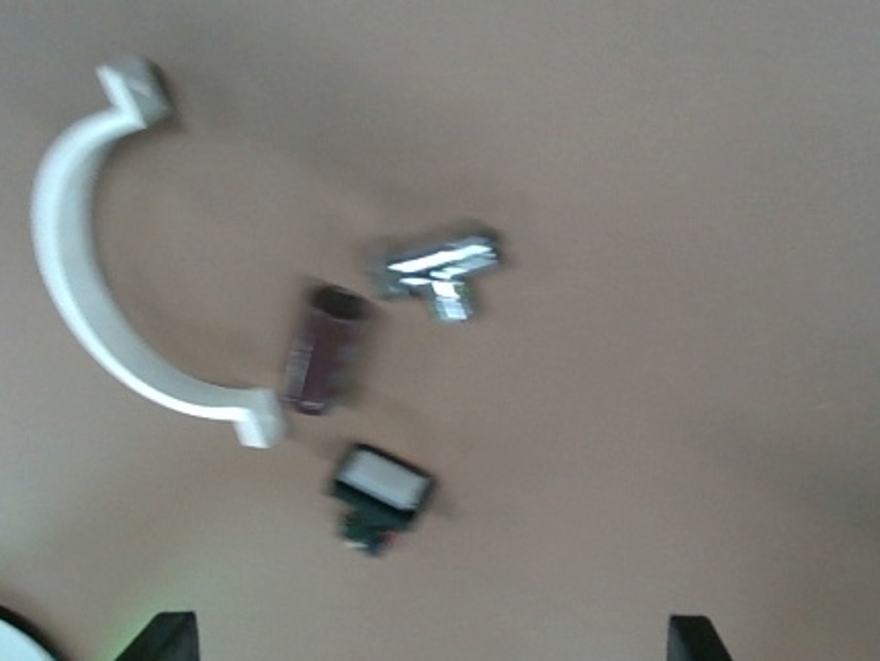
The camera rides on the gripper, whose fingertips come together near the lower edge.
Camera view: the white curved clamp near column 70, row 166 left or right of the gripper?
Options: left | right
left
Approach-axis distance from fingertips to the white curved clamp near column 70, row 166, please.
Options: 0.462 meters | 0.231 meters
0.231 meters
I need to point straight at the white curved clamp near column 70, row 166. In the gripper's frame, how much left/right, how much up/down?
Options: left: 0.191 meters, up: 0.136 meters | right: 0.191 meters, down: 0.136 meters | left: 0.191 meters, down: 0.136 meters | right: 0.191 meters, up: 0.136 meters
left: 0.191 meters, up: 0.136 meters
